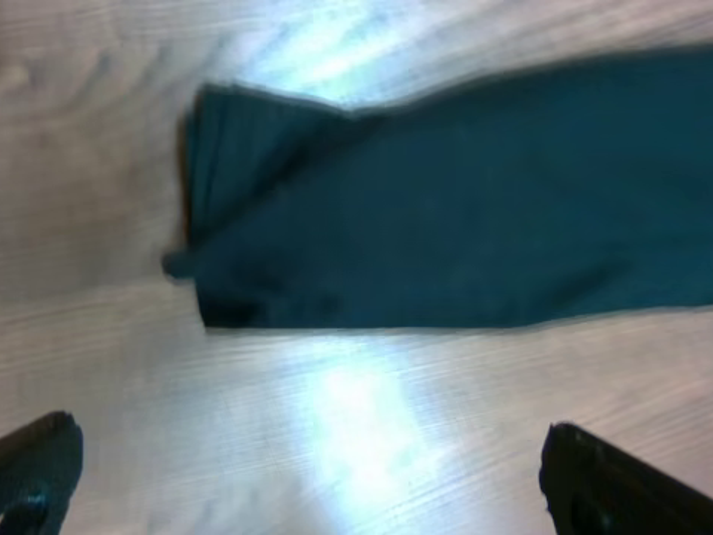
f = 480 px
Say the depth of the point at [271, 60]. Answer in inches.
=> 9.9 in or so.
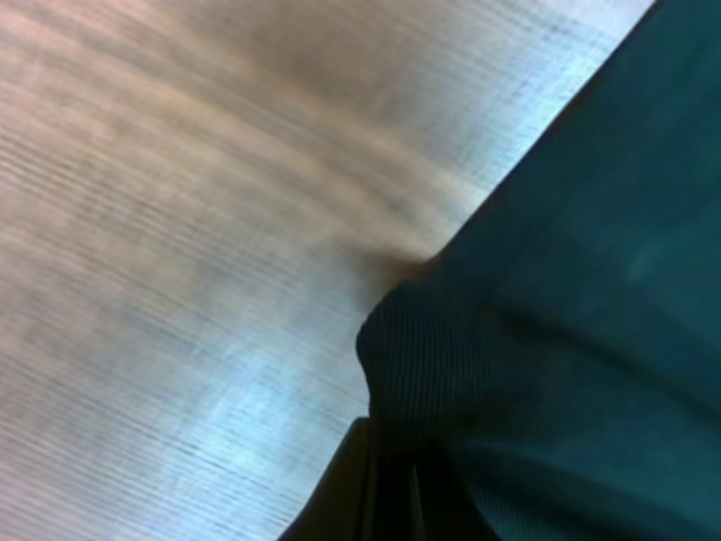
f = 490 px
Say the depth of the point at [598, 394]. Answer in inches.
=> 4.7 in or so.
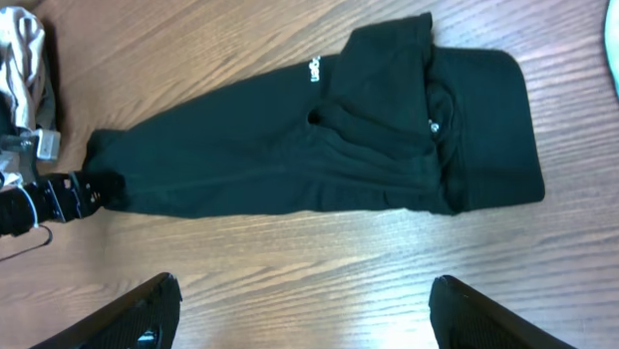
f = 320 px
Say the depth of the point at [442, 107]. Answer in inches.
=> 12.0 in or so.
